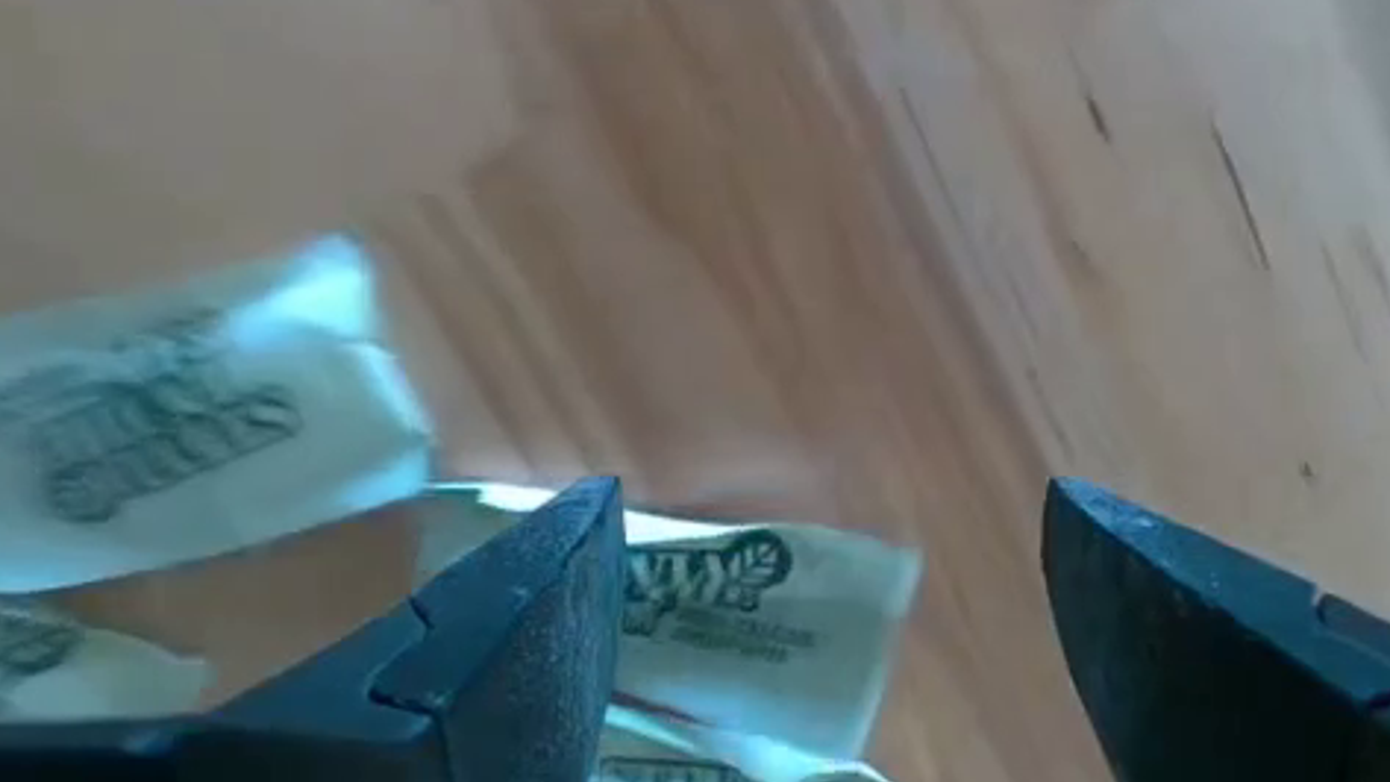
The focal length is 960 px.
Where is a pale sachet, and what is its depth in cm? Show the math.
Pixel: (130, 433)
Endpoints: (74, 300), (137, 572)
Size in pixels = √((137 − 74)² + (572 − 300)²) = 279 px
True size ≈ 3.5 cm
Depth = focal length × true size ÷ size in pixels = 960 × 3.5 ÷ 279 = 12.0 cm
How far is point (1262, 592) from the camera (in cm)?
7.6
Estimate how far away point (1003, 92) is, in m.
0.119
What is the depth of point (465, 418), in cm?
12.1
